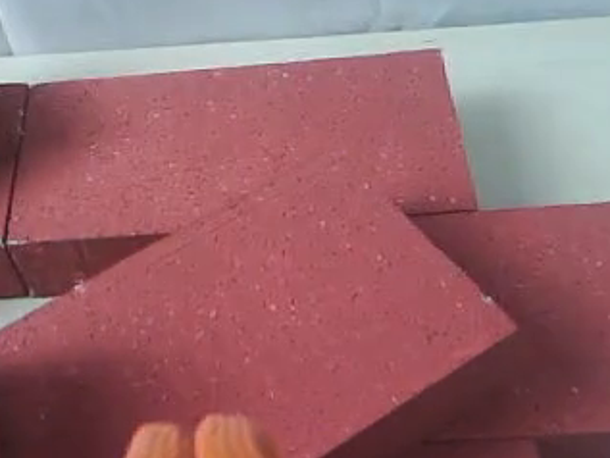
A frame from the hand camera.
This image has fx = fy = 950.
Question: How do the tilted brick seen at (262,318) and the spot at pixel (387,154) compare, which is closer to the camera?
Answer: It's the tilted brick seen at (262,318).

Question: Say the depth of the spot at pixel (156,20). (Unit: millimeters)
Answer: Looks like 616 millimeters.

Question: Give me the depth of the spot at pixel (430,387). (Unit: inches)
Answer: That's 14.3 inches.

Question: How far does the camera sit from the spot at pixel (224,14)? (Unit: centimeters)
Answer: It's roughly 61.5 centimeters from the lens.

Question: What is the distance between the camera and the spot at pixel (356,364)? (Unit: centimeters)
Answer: 36.8 centimeters from the camera.

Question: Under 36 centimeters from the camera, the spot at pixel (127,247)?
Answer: nope

